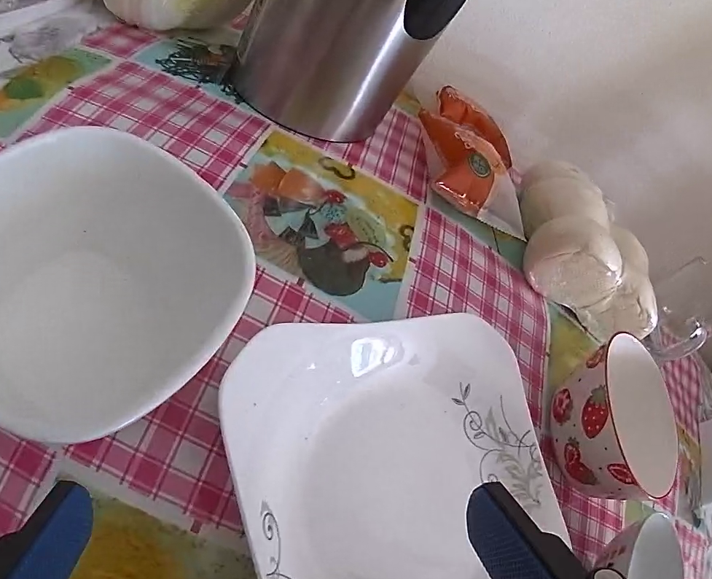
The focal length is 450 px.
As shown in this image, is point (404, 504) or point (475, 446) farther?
point (475, 446)

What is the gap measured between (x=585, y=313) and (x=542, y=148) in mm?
231

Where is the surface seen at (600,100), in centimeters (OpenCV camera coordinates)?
(28.1, -21.9, 41.9)

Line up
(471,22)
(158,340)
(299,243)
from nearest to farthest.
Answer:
(158,340) < (299,243) < (471,22)

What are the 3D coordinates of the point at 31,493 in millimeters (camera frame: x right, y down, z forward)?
(-118, 72, 119)

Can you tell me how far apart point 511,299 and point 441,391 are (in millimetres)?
126

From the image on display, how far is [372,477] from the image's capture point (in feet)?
0.62

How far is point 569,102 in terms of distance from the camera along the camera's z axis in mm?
434

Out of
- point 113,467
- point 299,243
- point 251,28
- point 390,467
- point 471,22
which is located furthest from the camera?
point 471,22

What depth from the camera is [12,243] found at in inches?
5.48

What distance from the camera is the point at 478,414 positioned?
23.0cm

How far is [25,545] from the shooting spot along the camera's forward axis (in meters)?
0.06

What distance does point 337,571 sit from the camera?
0.528 ft

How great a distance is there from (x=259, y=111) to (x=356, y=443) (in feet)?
0.77

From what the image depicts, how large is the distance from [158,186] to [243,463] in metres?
0.11

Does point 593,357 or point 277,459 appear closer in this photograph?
point 277,459

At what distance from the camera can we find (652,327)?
331 mm

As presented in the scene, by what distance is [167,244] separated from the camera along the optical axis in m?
0.17

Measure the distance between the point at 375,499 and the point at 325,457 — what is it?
0.03 meters

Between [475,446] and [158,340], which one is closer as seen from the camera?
[158,340]

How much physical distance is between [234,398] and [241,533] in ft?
0.19

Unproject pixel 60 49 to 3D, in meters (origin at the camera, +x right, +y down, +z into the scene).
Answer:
(-0.207, -0.195, 0.249)

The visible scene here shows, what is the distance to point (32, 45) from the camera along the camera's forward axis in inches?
9.39
